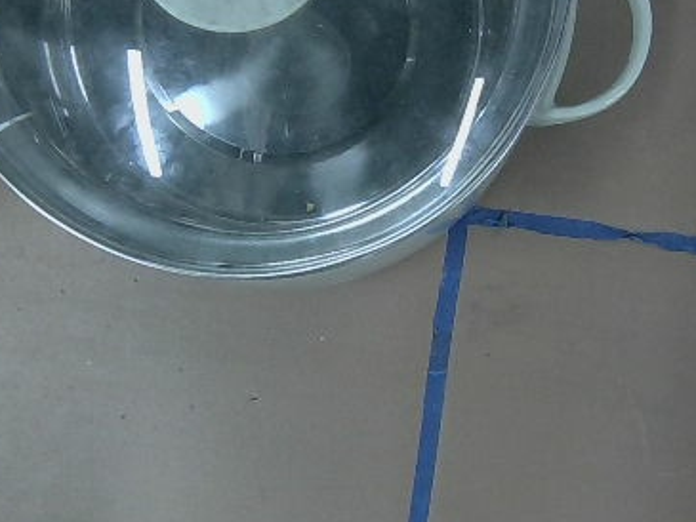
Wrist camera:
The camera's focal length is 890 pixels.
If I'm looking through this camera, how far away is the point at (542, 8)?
Approx. 33.5cm
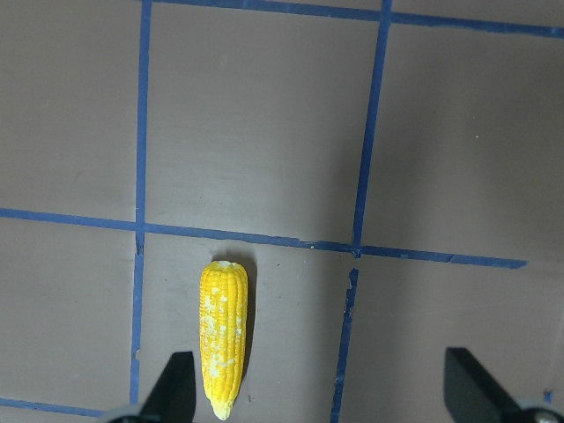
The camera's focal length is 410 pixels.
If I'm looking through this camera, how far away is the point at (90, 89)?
Approx. 42.7cm
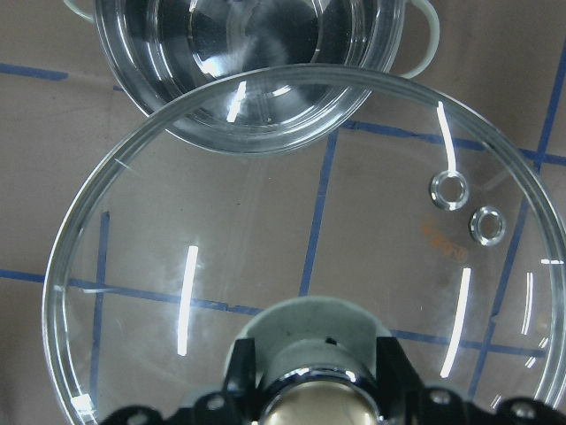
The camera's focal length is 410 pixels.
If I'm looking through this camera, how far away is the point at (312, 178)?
Approx. 47.1cm
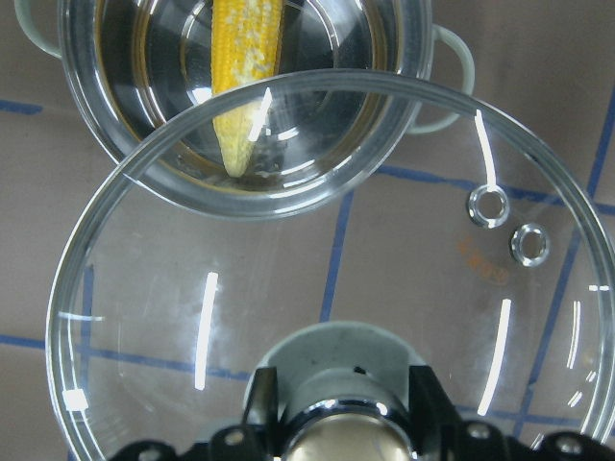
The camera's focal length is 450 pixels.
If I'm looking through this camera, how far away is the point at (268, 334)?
Approx. 47.1cm
